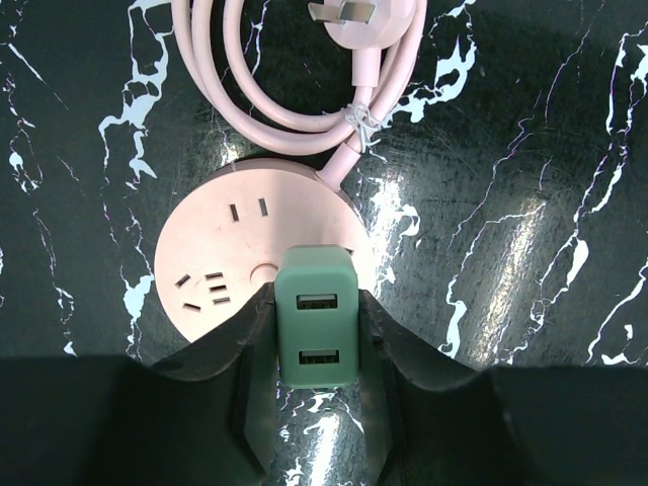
The round pink socket doesn't move. Which way, right or left, does the green charger block at 317,319 need to travel in the image to reach it?
left
The gripper's maximum opening is 6 centimeters. Is the green charger block at 317,319 narrow enough to go between the fingers?
yes
